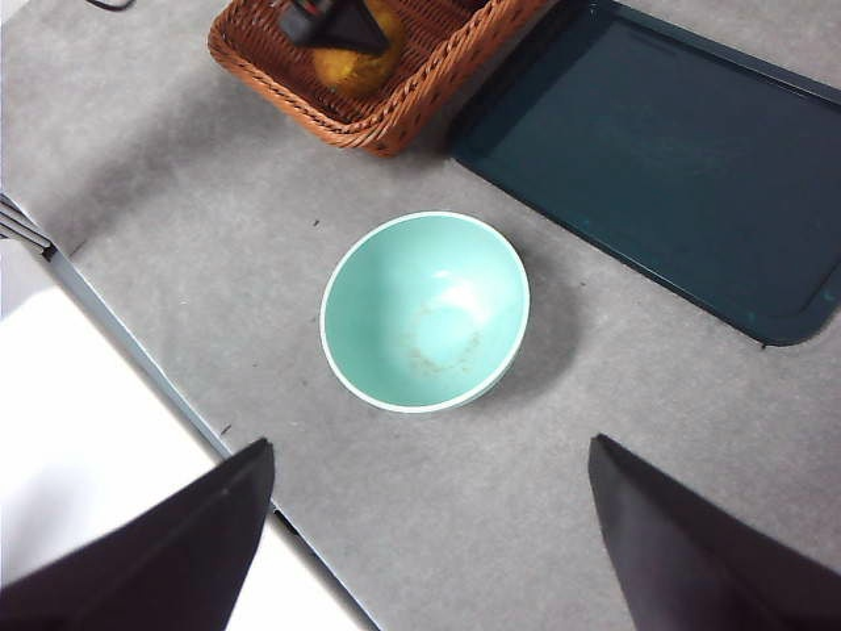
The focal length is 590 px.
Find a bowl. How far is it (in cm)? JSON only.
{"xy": [423, 312], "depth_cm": 38.3}
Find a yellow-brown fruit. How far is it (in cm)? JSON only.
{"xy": [358, 59], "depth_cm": 42.0}
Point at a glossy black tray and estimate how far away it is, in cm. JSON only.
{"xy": [657, 158], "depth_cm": 37.9}
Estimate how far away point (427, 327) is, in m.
0.380
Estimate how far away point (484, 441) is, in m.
0.346
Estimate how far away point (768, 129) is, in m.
0.366
